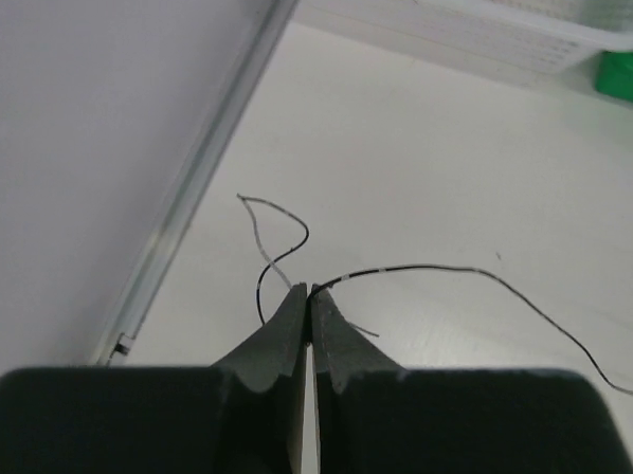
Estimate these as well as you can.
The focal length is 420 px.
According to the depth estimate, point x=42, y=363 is 38 centimetres from the camera.
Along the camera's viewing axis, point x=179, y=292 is 41 centimetres out.
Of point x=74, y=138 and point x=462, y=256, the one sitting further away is point x=462, y=256.
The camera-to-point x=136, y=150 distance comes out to 39 centimetres.
